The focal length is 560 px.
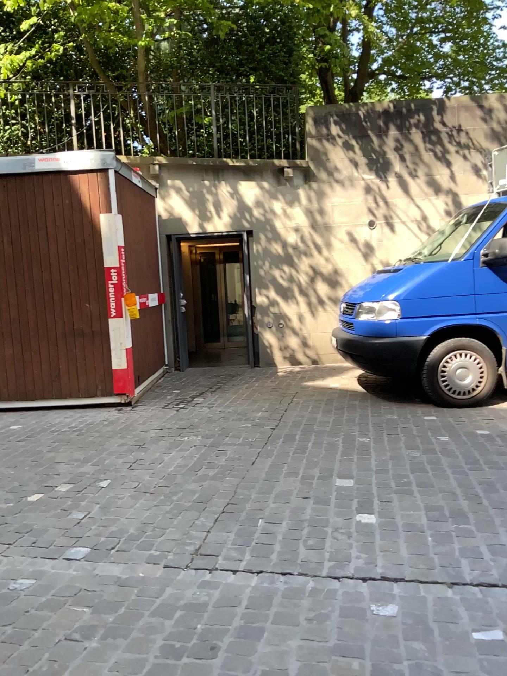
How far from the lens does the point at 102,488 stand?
3330 millimetres

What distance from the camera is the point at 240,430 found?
14.6ft

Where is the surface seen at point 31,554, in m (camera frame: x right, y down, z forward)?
(-1.02, 1.00, 2.56)

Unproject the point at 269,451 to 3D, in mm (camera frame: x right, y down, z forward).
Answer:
(103, 802, 3887)

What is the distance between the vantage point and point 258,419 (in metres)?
4.72

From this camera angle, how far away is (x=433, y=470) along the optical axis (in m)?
3.36

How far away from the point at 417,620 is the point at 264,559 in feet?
2.32

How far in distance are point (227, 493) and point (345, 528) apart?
2.54 feet

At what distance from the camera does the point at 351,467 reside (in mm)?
3480

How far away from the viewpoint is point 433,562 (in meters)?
2.32

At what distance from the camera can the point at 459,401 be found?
492 centimetres

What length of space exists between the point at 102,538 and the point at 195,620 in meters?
0.90

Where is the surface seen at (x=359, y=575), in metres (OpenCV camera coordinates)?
(0.42, 0.95, 2.23)

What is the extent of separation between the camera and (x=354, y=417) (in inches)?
183

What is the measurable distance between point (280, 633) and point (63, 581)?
0.97m

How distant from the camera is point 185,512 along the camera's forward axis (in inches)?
116

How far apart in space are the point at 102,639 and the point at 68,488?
163 centimetres
